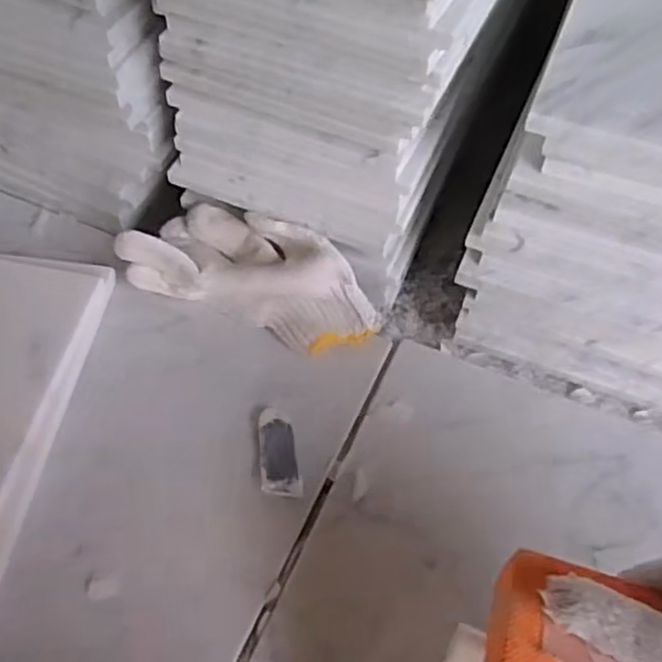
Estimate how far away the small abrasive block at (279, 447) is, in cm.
44.2
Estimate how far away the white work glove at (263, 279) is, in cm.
47.8
